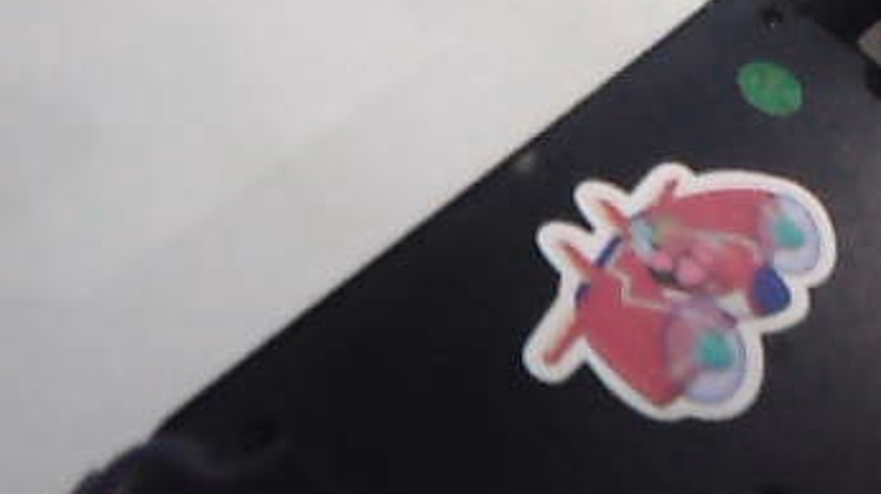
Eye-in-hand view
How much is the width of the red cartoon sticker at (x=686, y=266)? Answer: 3.5 centimeters
